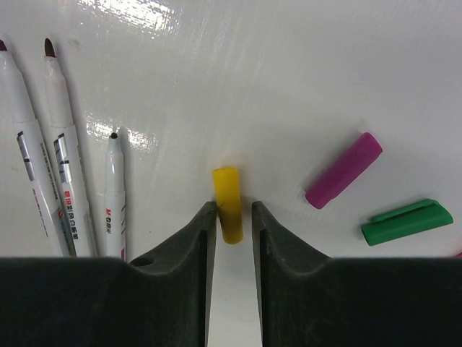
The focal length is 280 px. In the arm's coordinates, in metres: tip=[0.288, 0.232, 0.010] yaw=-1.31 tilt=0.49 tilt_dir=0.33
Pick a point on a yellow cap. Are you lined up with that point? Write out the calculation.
Yellow cap: at (229, 196)
Where the gripper would land: (233, 207)
Offset right in the image ≈ -0.002 m
Offset up in the image ≈ 0.010 m
Image right, in the arm's axes = (cos(yaw), sin(yaw)) = (cos(-1.31), sin(-1.31)) = (0.258, -0.966)
Image up, in the arm's axes = (-sin(yaw), cos(yaw)) = (0.966, 0.258)
Move = offset right × image right + offset up × image up = -0.002 × (0.258, -0.966) + 0.010 × (0.966, 0.258) = (0.009, 0.005) m
New position = tip + move = (0.288, 0.232) + (0.009, 0.005) = (0.297, 0.237) m
Distance to move = √(0.009² + 0.005²) = 0.010 m
Lined up (within 0.02 m)? 0.010 < 0.02, so yes
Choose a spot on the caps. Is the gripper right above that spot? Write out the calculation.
Caps: at (343, 170)
Where the gripper would land: (233, 207)
Offset right in the image ≈ 0.052 m
Offset up in the image ≈ 0.024 m
Image right, in the arm's axes = (cos(yaw), sin(yaw)) = (cos(-1.31), sin(-1.31)) = (0.258, -0.966)
Image up, in the arm's axes = (-sin(yaw), cos(yaw)) = (0.966, 0.258)
Move = offset right × image right + offset up × image up = 0.052 × (0.258, -0.966) + 0.024 × (0.966, 0.258) = (0.037, -0.044) m
New position = tip + move = (0.288, 0.232) + (0.037, -0.044) = (0.325, 0.188) m
Distance to move = √(0.037² + (-0.044)²) = 0.057 m
Lined up (within 0.02 m)? 0.057 ≥ 0.02, so no
